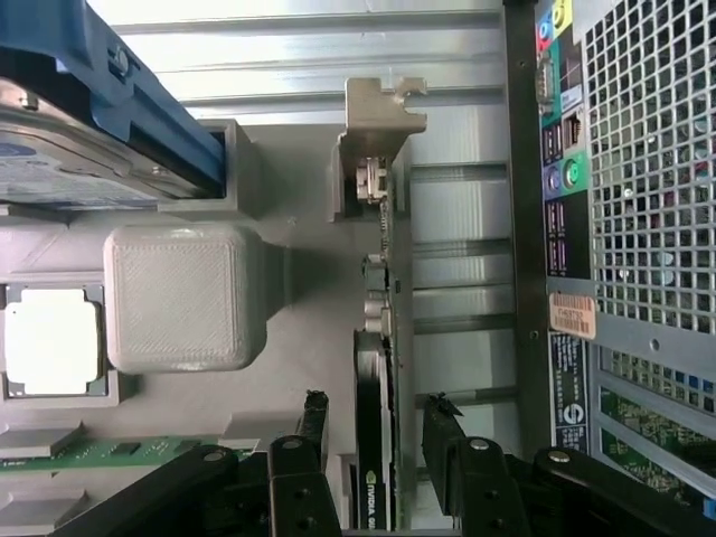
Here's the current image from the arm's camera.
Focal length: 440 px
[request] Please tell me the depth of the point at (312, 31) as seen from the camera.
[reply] Somewhere near 22.7 centimetres.
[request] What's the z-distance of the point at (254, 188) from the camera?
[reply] 20.8 centimetres from the camera.
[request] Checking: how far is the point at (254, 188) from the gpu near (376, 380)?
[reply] ~11.1 centimetres
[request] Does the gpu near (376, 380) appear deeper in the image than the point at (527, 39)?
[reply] nope
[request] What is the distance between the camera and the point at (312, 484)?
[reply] 8.4 centimetres, roughly.
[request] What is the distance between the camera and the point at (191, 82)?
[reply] 22.6 centimetres.
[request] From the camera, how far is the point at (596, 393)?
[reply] About 21.4 centimetres.
